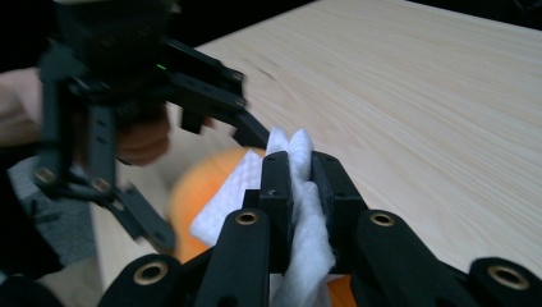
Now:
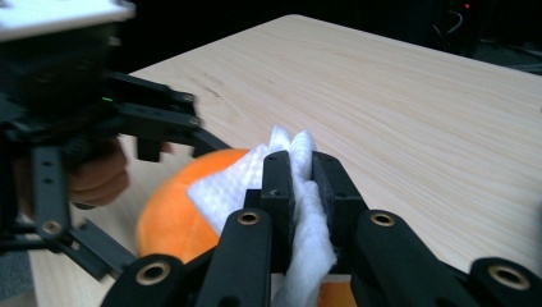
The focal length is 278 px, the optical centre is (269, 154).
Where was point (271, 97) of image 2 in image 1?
[330, 82]
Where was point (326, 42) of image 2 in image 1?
[393, 21]
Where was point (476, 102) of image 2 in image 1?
out of view
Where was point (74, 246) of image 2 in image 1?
moved
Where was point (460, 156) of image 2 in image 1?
out of view
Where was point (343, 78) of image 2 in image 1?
[412, 62]
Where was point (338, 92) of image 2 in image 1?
[406, 78]
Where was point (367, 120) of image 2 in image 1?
[442, 112]
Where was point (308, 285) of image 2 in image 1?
moved
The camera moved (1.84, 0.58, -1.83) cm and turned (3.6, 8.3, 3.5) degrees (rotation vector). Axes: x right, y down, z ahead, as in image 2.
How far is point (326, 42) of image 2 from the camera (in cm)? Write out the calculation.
Same point in image 1: (393, 21)
Lens distortion: small
With the camera's turn undone = (393, 21) rotated by (-3.6, -8.3, -3.5) degrees = (338, 42)
Parallax in x = 338 - 326 = 12 px
Pixels from centre = 338 - 269 = 69 px
Depth = (focal length * move right - pixels from centre * move ahead) / parallax = (278 * 1.84 - 69 * (-1.83)) / 12 = (511.52 - (-126.27)) / 12 = 637.79 / 12 = 53.1 cm
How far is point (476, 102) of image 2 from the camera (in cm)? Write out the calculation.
Same point in image 1: out of view, so can't triangulate
Estimated depth ≈ 34.8 cm
